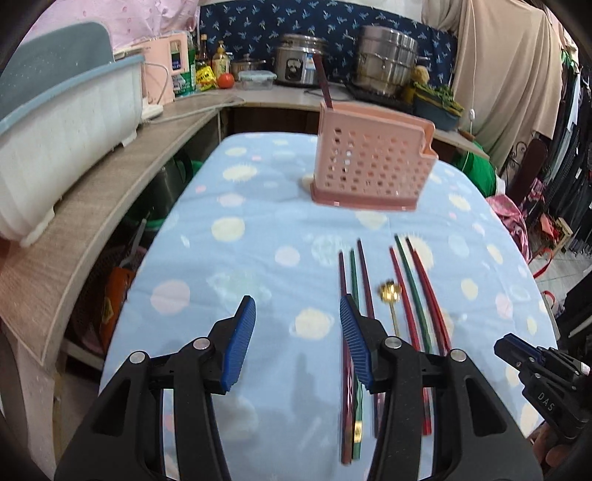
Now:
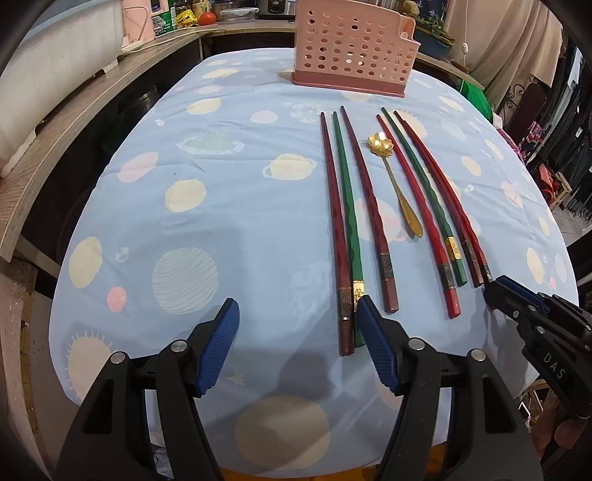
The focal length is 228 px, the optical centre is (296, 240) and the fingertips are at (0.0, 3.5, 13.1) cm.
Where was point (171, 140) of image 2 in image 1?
[199, 270]
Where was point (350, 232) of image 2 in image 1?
[356, 387]
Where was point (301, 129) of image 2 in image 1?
[322, 276]
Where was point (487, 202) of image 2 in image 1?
[477, 327]
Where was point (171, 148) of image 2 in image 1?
[201, 283]
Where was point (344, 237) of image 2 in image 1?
[351, 393]
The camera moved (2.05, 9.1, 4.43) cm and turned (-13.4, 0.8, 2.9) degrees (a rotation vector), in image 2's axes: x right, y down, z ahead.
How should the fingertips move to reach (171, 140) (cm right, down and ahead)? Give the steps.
Match in image 1: (199, 270)
Lens distortion: too large to triangulate
Estimated depth ≈ 19.9 cm
Right of the camera ≈ -13.4 cm
Down from the camera ≈ -10.7 cm
Offset = (right, down, depth) - fingertips = (-13.4, -10.7, 19.9) - (0.0, 3.5, 13.1) = (-13.4, -14.2, 6.8) cm
Between the fingers? no
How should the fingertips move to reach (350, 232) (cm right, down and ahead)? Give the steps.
Match in image 1: (356, 387)
Lens distortion: too large to triangulate
Estimated depth ≈ 15.3 cm
Right of the camera = (x - centre x) · depth / focal length = (350 - 296) · 15.3 / 228 = 3.6 cm
Down from the camera = (y - centre y) · depth / focal length = (232 - 240) · 15.3 / 228 = -0.5 cm
Offset = (right, down, depth) - fingertips = (3.6, -0.5, 15.3) - (0.0, 3.5, 13.1) = (3.6, -4.0, 2.2) cm
Between the fingers? no
